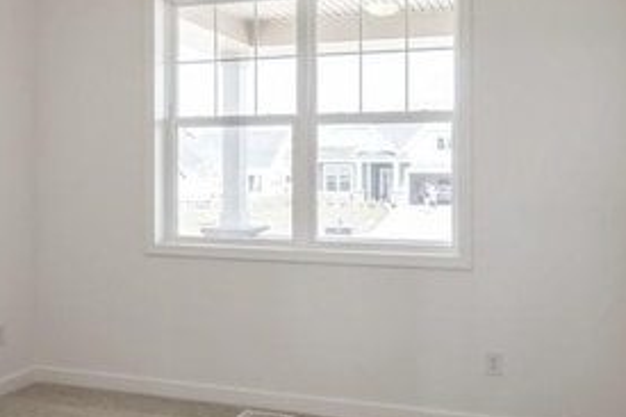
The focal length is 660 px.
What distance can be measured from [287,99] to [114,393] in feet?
6.77

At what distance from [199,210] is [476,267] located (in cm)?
173

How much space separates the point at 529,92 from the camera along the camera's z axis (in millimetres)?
3226

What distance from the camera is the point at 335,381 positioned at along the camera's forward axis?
12.0 feet

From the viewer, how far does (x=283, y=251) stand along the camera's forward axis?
3.75 meters

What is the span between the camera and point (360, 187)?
372 cm

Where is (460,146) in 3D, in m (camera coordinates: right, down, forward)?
(0.78, -0.32, 3.36)

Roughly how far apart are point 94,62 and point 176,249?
4.17 feet

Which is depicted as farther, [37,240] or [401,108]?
[37,240]

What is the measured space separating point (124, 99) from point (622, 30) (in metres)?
2.82

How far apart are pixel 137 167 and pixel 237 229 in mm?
716

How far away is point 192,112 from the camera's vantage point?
13.4 ft

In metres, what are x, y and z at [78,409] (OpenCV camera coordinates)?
(-1.32, 1.13, 3.82)

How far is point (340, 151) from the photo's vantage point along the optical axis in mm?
3743

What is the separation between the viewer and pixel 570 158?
3177 mm

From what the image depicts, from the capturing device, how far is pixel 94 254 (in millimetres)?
4161

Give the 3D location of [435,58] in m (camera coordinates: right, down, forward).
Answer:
(0.68, -0.83, 3.53)

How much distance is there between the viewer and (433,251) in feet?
11.5

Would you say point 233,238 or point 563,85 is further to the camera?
point 233,238

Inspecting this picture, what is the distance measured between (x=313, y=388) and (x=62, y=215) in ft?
6.31
